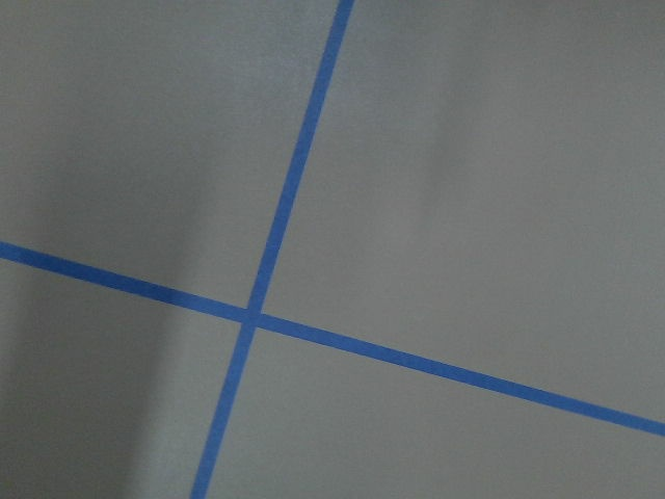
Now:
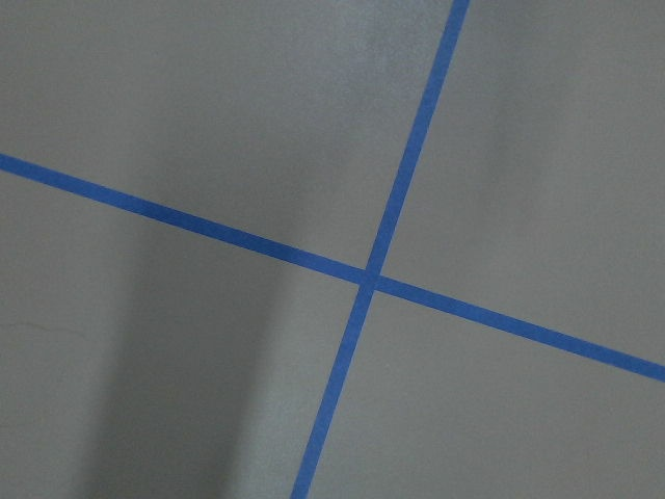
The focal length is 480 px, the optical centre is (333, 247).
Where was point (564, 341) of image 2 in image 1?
[428, 365]
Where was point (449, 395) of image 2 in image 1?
[328, 421]
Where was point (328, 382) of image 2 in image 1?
[214, 416]
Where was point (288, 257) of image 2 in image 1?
[171, 299]
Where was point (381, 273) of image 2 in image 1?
[262, 311]
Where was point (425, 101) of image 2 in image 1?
[299, 152]
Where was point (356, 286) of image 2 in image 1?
[239, 324]
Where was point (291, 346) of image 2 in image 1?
[176, 385]
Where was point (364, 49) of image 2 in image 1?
[241, 104]
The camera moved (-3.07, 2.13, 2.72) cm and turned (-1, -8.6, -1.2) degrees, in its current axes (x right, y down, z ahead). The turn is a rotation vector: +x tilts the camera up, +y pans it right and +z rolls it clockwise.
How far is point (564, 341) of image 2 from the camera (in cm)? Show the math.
In image 1: (428, 365)
Lens distortion: small
With the camera's turn undone = (428, 365) rotated by (1, 8.6, 1.2) degrees = (503, 364)
Parallax in x = 503 − 564 = -61 px
Pixels from centre = 503 − 333 = 170 px
Depth = (focal length × move right − pixels from centre × move ahead) / parallax = (480 × (-3.07) − 170 × 2.72) / (-61) = (-1473.6 − 462.4) / (-61) = -1936 / (-61) = 31.7 cm
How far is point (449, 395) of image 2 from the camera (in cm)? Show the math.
In image 1: (328, 421)
Lens distortion: small
With the camera's turn undone = (328, 421) rotated by (1, 8.6, 1.2) degrees = (397, 414)
Parallax in x = 397 − 449 = -52 px
Pixels from centre = 397 − 333 = 64 px
Depth = (focal length × move right − pixels from centre × move ahead) / parallax = (480 × (-3.07) − 64 × 2.72) / (-52) = (-1473.6 − 174.08) / (-52) = -1647.68 / (-52) = 31.7 cm
